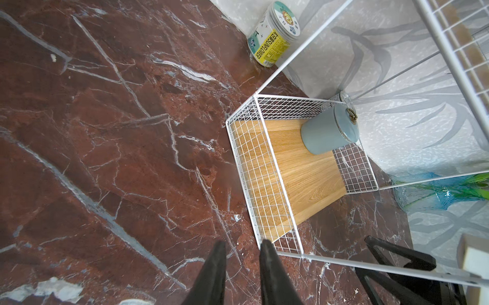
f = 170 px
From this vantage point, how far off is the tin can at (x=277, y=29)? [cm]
33.1 cm from the camera.
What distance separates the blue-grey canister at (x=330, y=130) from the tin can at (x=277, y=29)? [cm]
My estimate is 21.1 cm.
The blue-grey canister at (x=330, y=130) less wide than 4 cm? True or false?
False
